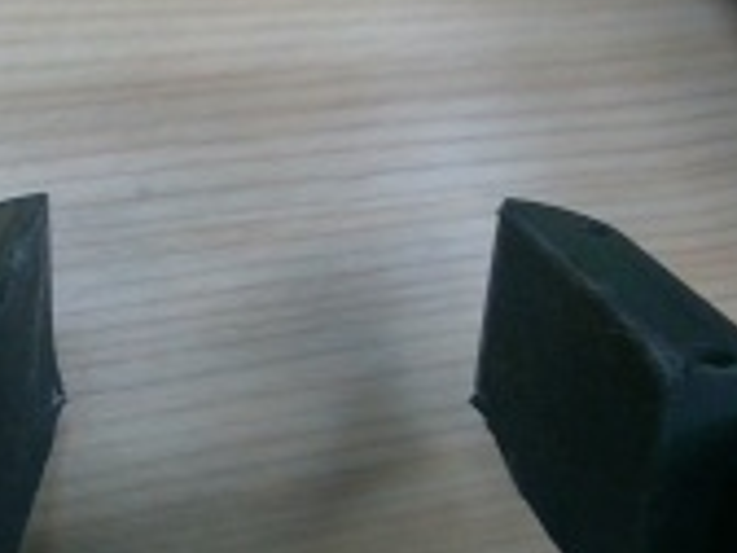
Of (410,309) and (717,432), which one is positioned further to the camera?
(410,309)

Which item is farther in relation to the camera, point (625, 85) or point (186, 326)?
point (625, 85)

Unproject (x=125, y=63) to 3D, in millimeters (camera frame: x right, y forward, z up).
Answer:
(-33, 126, 29)

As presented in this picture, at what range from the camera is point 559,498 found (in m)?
0.090

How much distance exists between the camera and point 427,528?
11.3cm

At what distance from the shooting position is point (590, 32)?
149 mm

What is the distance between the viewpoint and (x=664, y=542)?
7.9 cm

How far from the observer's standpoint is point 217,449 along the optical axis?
0.361ft

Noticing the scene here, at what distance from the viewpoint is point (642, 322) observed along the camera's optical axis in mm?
79

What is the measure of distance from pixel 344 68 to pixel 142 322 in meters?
0.048

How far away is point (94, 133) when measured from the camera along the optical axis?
121mm

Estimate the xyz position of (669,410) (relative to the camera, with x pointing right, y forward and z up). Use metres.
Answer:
(0.021, 0.075, -0.010)

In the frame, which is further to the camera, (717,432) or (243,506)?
(243,506)

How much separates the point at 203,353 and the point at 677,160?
7.4 cm

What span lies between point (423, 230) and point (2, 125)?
0.187 feet

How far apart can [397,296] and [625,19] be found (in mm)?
61

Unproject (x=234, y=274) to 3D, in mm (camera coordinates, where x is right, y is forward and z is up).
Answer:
(-17, 119, 0)

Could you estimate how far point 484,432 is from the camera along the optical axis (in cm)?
12.0

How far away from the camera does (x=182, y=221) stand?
120mm

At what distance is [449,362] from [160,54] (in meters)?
0.056

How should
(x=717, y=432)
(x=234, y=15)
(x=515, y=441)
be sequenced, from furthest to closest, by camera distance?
(x=234, y=15)
(x=515, y=441)
(x=717, y=432)

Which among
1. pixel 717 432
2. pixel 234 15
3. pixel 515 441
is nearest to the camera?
pixel 717 432
